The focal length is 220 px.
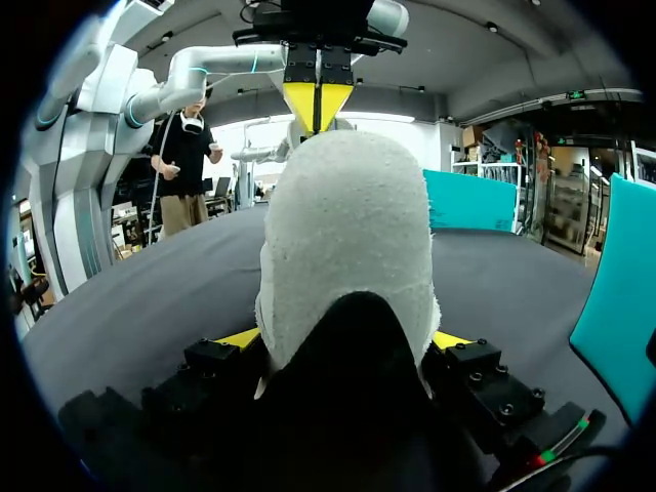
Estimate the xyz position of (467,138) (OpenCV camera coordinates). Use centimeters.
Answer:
(283.0, -259.1, 383.9)

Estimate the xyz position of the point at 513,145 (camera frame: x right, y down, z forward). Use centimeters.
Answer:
(257.1, -163.2, 221.7)

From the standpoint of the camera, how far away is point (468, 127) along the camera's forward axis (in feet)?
12.157

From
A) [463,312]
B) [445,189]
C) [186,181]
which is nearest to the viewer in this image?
[463,312]

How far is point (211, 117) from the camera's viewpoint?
400.5 centimetres

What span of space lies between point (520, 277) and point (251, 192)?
8.089 feet

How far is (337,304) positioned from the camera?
0.203ft

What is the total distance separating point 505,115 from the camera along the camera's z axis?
2.656 m

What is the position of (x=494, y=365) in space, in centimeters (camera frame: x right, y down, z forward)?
(5.6, 4.2, 5.7)

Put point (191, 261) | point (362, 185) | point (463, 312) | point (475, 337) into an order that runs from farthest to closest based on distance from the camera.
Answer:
point (191, 261) > point (463, 312) > point (475, 337) > point (362, 185)

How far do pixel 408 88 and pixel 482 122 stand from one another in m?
1.956

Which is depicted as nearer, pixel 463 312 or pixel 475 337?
pixel 475 337

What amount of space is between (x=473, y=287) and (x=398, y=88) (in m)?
5.645

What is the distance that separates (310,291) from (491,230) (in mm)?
585

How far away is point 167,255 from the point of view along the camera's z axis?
0.989 feet

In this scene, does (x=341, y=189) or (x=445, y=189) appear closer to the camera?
(x=341, y=189)

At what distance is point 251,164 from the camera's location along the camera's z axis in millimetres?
2033

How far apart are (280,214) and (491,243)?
1.444ft

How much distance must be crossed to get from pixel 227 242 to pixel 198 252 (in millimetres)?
67

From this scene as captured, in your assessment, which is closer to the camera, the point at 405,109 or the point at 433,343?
the point at 433,343

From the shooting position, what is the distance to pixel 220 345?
0.069m

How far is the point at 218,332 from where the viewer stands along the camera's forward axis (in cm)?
13.8

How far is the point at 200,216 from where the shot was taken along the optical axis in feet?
4.300
